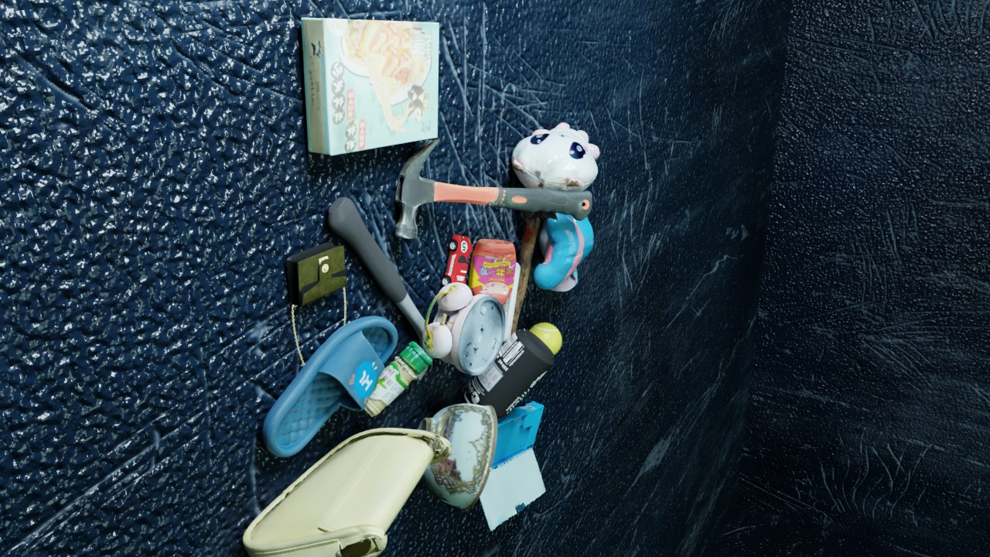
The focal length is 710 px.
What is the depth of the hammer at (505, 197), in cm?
101.6
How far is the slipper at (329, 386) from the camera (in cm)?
85.7
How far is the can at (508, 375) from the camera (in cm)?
114.8
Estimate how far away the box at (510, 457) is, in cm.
123.9
